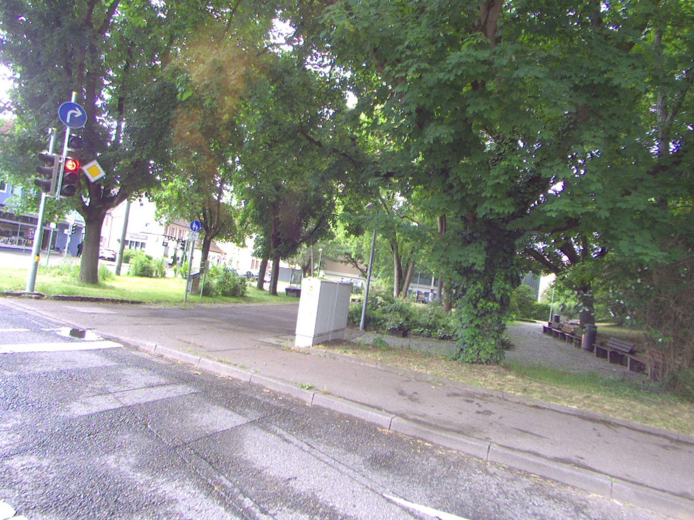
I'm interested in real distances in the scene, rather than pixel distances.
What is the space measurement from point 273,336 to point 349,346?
2.06 meters

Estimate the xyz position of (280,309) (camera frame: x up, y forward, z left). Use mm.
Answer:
(-2062, 18445, 2875)

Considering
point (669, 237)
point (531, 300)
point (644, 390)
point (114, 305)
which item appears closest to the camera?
point (669, 237)

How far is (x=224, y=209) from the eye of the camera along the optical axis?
30.6 m

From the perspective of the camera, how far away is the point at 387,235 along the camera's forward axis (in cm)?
786

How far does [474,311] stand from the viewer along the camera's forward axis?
8.23 meters

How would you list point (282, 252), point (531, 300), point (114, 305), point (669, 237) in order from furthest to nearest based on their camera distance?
1. point (531, 300)
2. point (282, 252)
3. point (114, 305)
4. point (669, 237)

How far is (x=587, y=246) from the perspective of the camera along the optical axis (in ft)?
86.2

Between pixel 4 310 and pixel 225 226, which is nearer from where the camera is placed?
pixel 4 310

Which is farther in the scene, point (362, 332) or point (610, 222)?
point (362, 332)

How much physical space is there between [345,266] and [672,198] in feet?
216

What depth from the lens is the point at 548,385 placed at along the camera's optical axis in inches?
308

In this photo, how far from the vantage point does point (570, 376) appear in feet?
30.6

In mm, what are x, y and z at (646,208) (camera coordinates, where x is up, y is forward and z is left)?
(661, 5778, -3980)

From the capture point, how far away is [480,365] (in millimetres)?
8326

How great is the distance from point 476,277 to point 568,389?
8.21ft

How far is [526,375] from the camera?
825 centimetres

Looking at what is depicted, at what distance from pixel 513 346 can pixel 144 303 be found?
42.4ft

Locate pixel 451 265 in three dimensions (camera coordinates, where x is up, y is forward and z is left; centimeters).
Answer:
(-10, 812, -197)

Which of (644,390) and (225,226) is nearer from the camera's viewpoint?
(644,390)

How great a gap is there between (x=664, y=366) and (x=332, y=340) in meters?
6.48

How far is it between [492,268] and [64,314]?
879 centimetres

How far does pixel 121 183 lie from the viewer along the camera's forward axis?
14.4m
